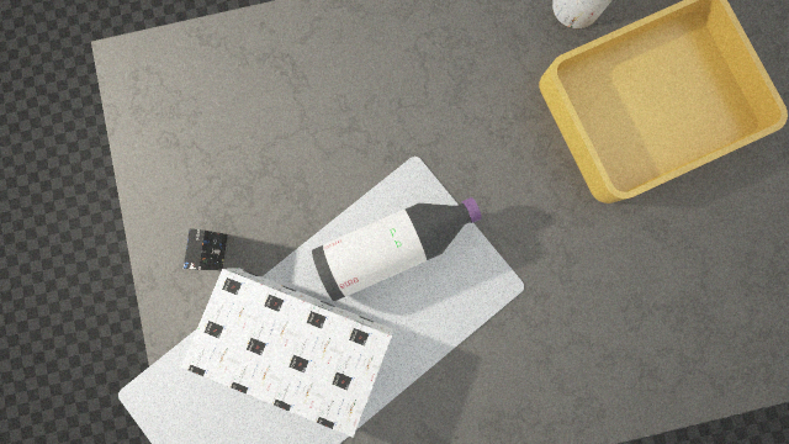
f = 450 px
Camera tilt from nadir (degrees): 5
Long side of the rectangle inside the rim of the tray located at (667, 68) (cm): 23
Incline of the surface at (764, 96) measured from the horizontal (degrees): 89
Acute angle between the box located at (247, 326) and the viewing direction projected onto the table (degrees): 66
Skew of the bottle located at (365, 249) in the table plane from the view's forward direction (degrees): 69
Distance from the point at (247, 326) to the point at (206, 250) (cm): 10
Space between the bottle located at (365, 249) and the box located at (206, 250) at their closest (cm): 12
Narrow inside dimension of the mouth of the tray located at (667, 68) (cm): 18
